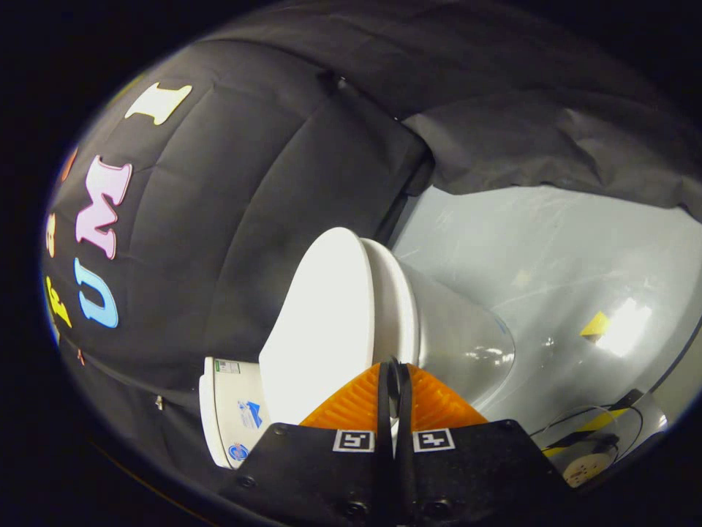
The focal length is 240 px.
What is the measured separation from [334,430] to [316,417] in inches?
0.72

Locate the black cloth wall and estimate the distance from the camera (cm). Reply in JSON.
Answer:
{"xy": [228, 219], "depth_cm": 58.6}

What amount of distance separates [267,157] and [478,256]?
0.580 m

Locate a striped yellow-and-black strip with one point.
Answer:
[597,422]

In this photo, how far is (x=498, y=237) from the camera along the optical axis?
1.368 ft

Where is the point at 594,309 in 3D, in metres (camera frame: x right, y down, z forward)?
(0.331, 0.071, 0.194)

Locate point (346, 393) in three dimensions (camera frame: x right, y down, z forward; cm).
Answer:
(-0.5, 7.1, 10.0)

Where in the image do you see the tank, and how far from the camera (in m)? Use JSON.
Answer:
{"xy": [228, 417], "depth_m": 0.319}

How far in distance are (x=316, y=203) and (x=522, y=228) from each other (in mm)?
523

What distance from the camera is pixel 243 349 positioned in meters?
0.823

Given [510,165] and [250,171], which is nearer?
[510,165]

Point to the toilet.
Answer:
[433, 322]

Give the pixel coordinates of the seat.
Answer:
[400, 307]

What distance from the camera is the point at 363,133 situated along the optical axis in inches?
23.85

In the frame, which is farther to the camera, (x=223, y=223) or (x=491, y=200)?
(x=223, y=223)

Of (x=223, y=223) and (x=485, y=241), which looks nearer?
(x=485, y=241)

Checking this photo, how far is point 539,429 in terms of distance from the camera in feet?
0.573

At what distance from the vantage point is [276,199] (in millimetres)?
605

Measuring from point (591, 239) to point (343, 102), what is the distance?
2.295ft

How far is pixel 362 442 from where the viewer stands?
0.057m

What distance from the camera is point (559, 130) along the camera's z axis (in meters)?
0.267

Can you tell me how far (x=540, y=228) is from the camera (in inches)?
13.00
